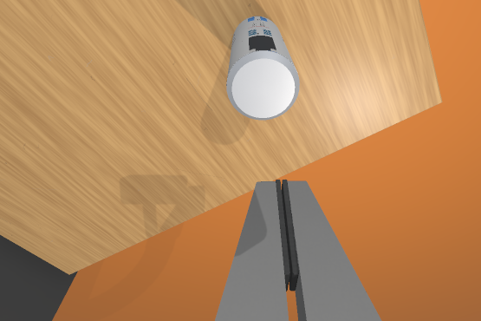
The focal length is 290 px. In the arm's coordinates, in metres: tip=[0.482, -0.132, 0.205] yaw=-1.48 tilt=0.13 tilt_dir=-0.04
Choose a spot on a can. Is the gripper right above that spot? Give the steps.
Can: pixel (261, 71)
Where the gripper would land: (264, 82)
Offset right in the image ≈ -0.002 m
Offset up in the image ≈ 0.007 m
Image right, in the arm's axes = (cos(yaw), sin(yaw)) = (cos(-1.48), sin(-1.48)) = (0.091, -0.996)
Image up, in the arm's axes = (-sin(yaw), cos(yaw)) = (0.996, 0.091)
Move = offset right · image right + offset up · image up = -0.002 · (0.091, -0.996) + 0.007 · (0.996, 0.091) = (0.007, 0.003) m
New position = tip + move = (0.482, -0.132) + (0.007, 0.003) = (0.489, -0.129) m
Length of the move = √(0.007² + 0.003²) = 0.008 m
Lined up (within 0.02 m)? 0.008 < 0.02, so yes
